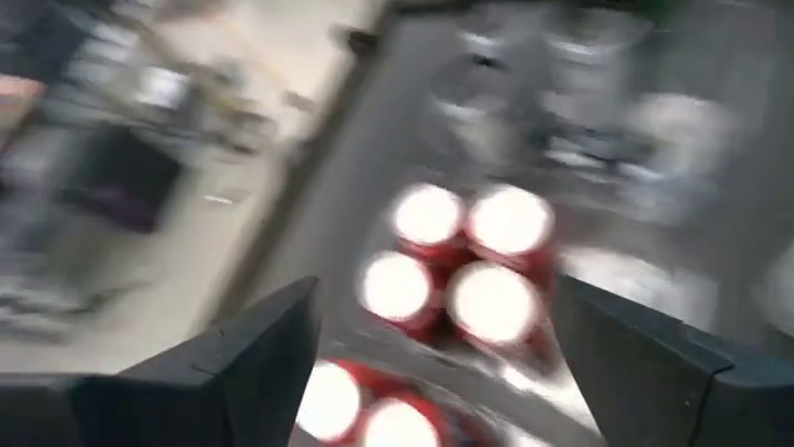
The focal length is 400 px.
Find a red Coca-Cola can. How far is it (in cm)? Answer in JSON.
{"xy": [401, 293], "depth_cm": 32.1}
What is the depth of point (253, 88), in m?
2.408
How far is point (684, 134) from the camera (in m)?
0.402
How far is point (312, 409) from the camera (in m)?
0.313
